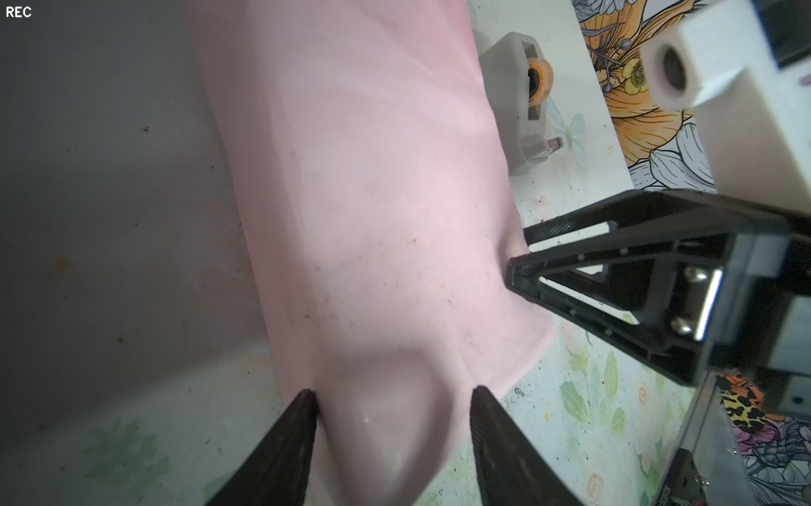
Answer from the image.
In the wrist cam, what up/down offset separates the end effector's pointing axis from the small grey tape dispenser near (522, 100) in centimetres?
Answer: Roughly 8.1 cm up.
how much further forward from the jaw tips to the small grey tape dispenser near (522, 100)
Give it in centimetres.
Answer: 23.4 cm along the approach axis.
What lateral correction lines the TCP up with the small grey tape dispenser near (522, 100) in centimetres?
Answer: For the small grey tape dispenser near (522, 100): 12.3 cm to the right.
